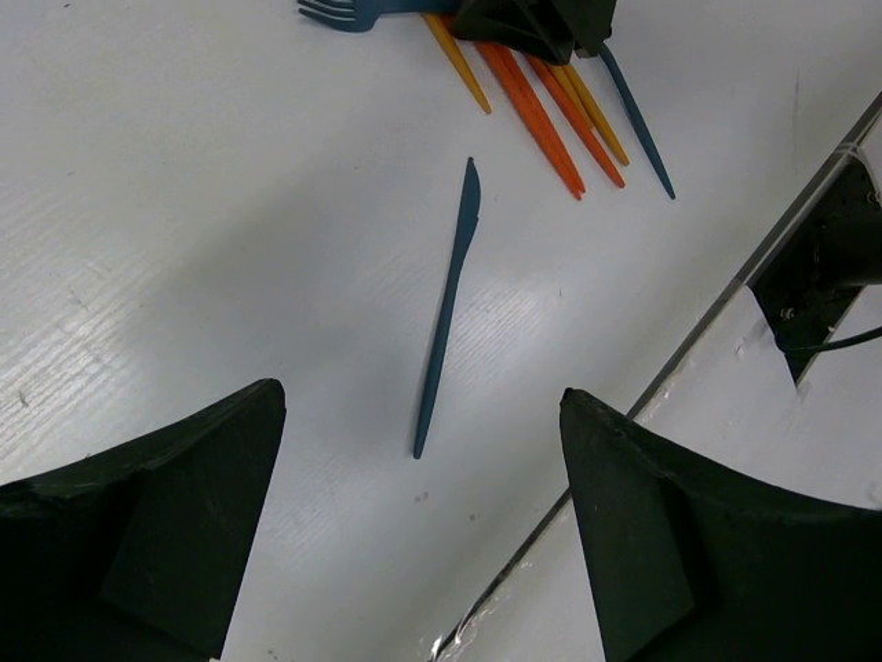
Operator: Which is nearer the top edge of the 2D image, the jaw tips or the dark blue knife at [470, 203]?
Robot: The dark blue knife at [470, 203]
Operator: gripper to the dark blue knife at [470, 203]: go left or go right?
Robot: Right
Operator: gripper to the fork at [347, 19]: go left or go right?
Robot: Left
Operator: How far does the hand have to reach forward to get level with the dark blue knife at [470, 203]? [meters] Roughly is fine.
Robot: 0.20 m
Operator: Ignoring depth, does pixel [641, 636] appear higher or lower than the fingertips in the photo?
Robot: Lower
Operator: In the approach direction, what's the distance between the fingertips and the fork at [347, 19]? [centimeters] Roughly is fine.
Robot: 24 cm
